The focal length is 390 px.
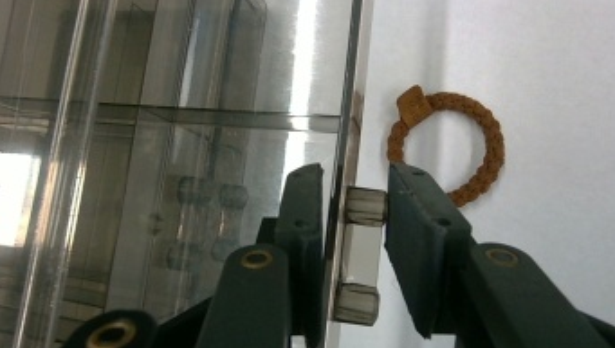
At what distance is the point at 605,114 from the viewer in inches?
6.50

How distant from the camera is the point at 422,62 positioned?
0.618ft

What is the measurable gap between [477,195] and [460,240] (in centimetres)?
10.6

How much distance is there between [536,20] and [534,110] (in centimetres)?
4.4

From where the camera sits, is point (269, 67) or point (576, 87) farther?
point (269, 67)

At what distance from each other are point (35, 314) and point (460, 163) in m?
0.16

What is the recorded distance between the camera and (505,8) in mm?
182

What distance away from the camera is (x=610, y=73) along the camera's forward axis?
0.17m

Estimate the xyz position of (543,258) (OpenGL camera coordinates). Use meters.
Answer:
(0.101, -0.036, -0.164)

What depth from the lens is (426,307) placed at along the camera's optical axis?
3.05 inches

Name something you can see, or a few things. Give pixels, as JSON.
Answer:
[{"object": "ring", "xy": [449, 145]}, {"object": "small clear drawer handle", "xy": [365, 206]}]

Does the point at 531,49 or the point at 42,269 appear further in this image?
the point at 531,49

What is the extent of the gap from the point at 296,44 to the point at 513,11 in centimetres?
10.7

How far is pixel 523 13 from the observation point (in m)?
0.18

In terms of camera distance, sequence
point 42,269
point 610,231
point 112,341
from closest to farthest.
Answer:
point 112,341, point 42,269, point 610,231

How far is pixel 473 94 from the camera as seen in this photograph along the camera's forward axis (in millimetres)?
180

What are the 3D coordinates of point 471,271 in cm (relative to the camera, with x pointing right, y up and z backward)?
(2.9, -1.7, -6.9)

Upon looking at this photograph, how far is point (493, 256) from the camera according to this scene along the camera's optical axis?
71 mm
